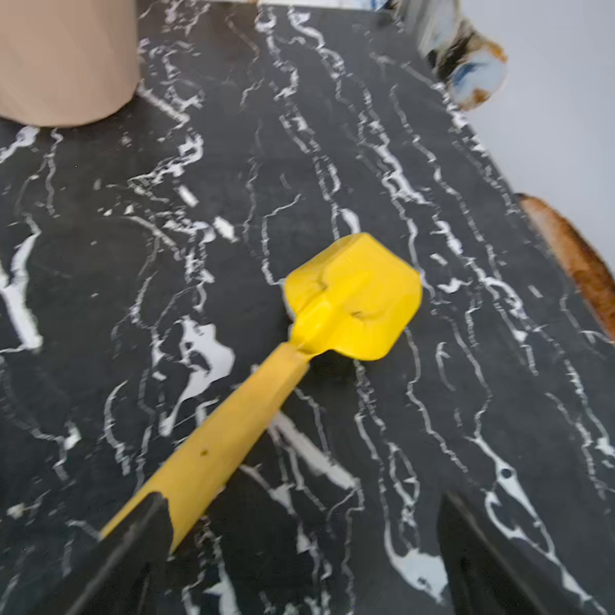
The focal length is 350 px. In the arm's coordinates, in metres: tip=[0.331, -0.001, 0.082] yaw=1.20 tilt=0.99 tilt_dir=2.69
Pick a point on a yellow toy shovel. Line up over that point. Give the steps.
Yellow toy shovel: at (352, 293)
Spot straight below the gripper: (286, 514)
Gap right in the picture ~ 0.029 m
Gap up in the picture ~ 0.095 m
Picture right, in the arm's axes = (cos(yaw), sin(yaw)) = (cos(1.20), sin(1.20)) = (0.362, 0.932)
Picture up, in the arm's axes = (-sin(yaw), cos(yaw)) = (-0.932, 0.362)
Move = gap right * picture right + gap up * picture up = 0.029 * (0.362, 0.932) + 0.095 * (-0.932, 0.362) = (-0.078, 0.061) m
New position = tip + move = (0.331, -0.001) + (-0.078, 0.061) = (0.253, 0.060) m
Length of the move = sqrt((-0.078)**2 + 0.061**2) = 0.099 m
Lined up already (within 0.02 m)? 0.099 >= 0.02, so no
